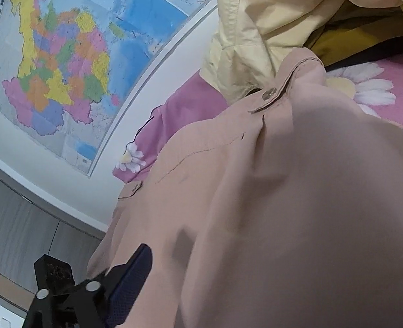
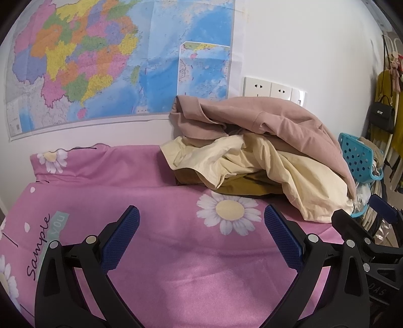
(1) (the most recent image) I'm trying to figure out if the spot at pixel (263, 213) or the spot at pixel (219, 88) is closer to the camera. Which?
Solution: The spot at pixel (263, 213).
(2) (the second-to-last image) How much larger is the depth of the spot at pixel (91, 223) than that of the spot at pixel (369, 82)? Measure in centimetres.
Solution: Approximately 112.2cm.
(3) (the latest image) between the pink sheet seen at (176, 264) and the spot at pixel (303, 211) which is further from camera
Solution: The spot at pixel (303, 211).
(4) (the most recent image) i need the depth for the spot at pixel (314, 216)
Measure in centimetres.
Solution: Approximately 26.2cm.
